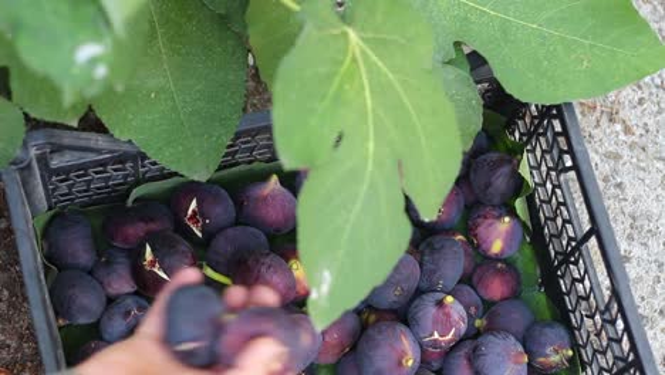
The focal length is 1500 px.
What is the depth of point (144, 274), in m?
1.223
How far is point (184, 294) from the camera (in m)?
0.945
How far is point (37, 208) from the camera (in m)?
1.236
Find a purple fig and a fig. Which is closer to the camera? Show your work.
Purple fig: pixel (137, 223), depth ~ 124.9 cm
Fig: pixel (193, 324), depth ~ 93.3 cm
Comparison: 93.3 < 124.9
Closer: fig
